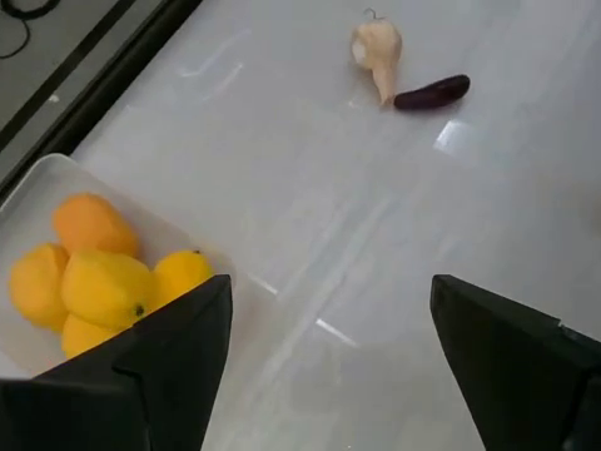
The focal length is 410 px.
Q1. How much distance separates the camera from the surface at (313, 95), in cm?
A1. Roughly 36.1 centimeters

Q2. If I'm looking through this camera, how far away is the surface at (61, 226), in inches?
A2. Roughly 11.8 inches

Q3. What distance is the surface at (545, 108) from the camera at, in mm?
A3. Roughly 327 millimeters

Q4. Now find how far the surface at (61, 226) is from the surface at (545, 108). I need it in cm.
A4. Roughly 38.8 centimeters

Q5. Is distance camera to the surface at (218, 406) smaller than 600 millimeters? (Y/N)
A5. Y

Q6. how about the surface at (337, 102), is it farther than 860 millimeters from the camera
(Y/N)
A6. N

